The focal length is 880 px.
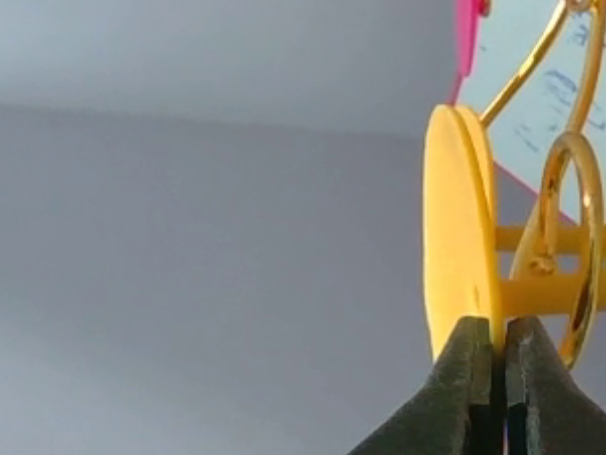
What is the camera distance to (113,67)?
96.6 cm

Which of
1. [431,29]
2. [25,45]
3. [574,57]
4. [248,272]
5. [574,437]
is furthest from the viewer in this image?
[248,272]

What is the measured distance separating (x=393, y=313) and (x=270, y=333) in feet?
0.447

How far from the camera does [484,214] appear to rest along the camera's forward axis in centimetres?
15.1

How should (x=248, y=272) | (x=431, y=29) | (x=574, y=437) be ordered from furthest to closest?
1. (x=248, y=272)
2. (x=431, y=29)
3. (x=574, y=437)

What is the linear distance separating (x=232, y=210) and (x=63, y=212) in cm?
17.6

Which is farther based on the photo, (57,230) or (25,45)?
(57,230)

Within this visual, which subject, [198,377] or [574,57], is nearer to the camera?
[574,57]

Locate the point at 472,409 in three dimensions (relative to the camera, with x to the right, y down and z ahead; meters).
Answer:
(0.019, 0.021, 0.098)

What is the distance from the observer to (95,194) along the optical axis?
1035mm

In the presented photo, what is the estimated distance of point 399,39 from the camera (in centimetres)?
87.9

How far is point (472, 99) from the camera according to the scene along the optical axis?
2.495ft

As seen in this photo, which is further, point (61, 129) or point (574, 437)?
point (61, 129)

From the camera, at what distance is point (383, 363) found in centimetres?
97.3

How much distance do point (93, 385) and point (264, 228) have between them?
242 millimetres

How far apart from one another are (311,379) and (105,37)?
404 mm

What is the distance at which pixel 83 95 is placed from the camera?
1026 millimetres

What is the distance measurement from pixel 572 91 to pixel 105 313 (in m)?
0.564

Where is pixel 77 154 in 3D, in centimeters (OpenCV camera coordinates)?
(-24.0, -8.1, 105.1)

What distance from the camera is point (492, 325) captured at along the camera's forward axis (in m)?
0.131

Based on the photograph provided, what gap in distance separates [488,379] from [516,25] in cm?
58.0

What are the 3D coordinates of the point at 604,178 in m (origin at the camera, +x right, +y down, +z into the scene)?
(0.252, -0.042, 0.703)

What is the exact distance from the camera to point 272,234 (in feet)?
3.364
